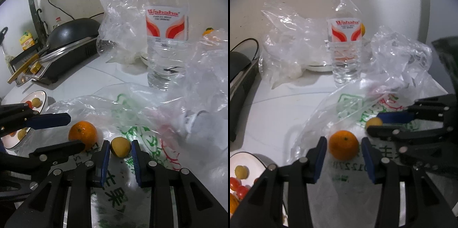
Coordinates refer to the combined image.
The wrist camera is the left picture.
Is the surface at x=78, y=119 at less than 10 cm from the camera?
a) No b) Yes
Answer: a
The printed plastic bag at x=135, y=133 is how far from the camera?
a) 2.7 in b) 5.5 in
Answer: b
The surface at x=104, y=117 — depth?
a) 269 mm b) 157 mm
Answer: b
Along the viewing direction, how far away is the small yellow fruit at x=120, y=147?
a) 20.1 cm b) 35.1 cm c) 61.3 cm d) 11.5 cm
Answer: d
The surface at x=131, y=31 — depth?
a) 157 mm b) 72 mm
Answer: a
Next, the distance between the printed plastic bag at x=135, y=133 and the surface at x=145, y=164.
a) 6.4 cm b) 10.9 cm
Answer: a
